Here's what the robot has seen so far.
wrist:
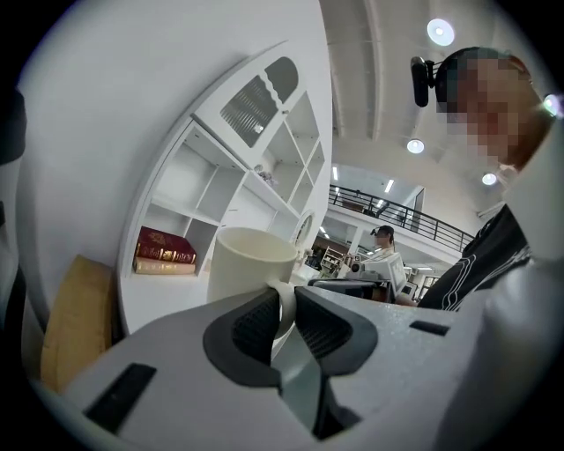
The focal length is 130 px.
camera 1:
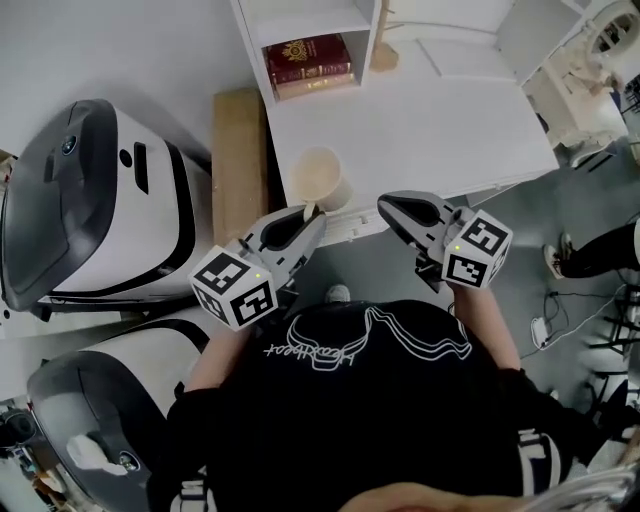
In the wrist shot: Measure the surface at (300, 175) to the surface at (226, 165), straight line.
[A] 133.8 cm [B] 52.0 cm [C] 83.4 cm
[B] 52.0 cm
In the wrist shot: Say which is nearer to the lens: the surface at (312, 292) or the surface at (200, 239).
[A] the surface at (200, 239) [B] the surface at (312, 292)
[B] the surface at (312, 292)
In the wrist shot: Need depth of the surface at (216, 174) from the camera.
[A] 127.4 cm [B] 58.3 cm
[B] 58.3 cm
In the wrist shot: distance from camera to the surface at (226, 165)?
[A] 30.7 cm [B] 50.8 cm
[B] 50.8 cm
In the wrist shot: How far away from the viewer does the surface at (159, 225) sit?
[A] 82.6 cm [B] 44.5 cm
[B] 44.5 cm
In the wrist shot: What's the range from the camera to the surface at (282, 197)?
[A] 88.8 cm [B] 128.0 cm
[A] 88.8 cm
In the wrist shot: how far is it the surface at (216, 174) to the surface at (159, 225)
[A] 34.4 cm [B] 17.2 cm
[A] 34.4 cm
